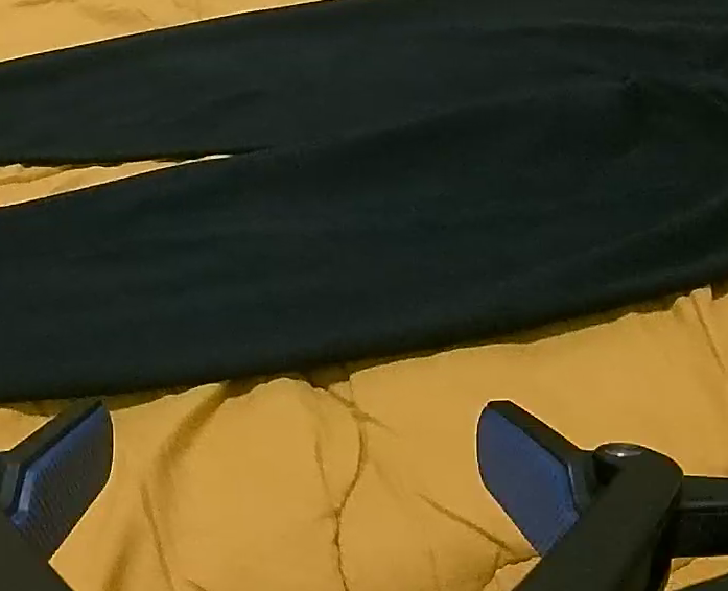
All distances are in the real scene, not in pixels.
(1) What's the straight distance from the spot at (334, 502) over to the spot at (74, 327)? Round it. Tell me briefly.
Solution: 0.14 m or so.
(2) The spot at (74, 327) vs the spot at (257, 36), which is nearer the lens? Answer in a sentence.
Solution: The spot at (74, 327) sits closer.
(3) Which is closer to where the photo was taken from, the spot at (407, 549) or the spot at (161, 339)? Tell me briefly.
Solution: The spot at (407, 549), it seems.
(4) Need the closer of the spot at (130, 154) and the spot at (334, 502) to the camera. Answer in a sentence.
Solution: The spot at (334, 502) is closer to the camera.
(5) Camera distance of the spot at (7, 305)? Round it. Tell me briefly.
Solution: Roughly 0.32 m.
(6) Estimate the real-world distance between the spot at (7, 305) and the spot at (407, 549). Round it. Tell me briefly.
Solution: Roughly 0.20 m in a straight line.
